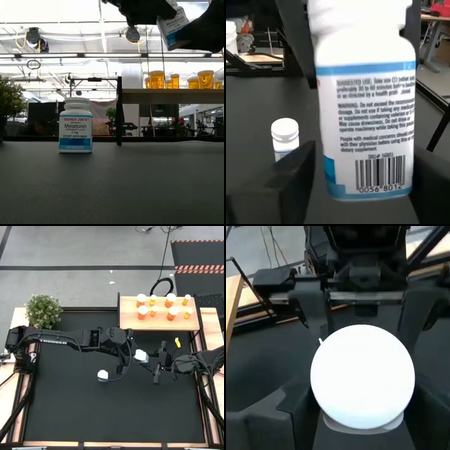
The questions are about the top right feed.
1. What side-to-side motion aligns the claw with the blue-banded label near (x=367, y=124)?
right by 0.1 cm
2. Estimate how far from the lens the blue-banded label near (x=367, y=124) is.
7.7 cm
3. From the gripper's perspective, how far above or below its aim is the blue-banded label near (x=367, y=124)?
up by 2.4 cm
